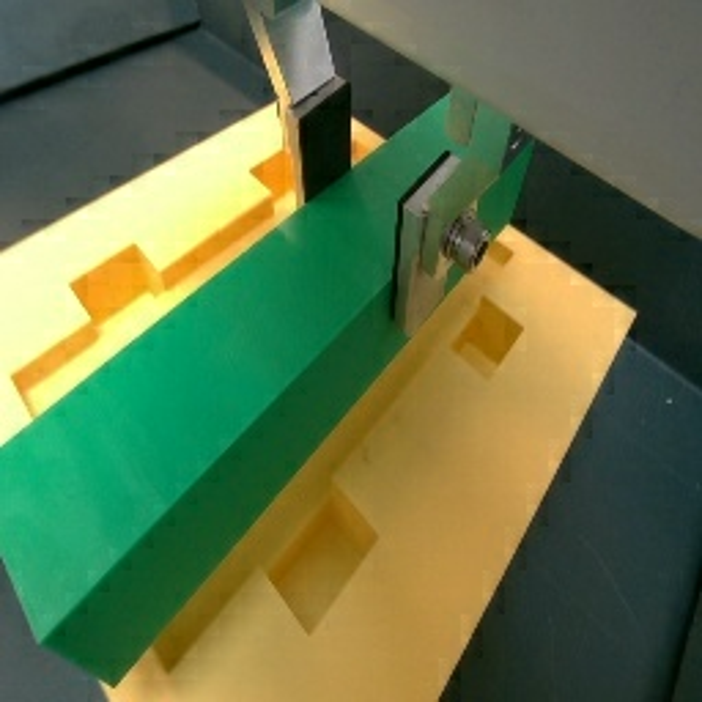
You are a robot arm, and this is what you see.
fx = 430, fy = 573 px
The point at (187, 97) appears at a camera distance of 0.39 meters.
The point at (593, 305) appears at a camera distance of 0.20 meters.
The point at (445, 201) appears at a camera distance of 0.11 meters.
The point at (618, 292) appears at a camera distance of 0.27 meters.
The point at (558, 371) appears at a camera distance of 0.18 meters.
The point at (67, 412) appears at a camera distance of 0.10 meters.
